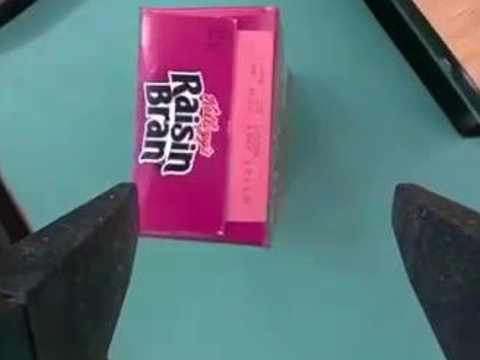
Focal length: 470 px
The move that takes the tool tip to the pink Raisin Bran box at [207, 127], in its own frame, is 1cm left, 1cm up and 3cm forward.
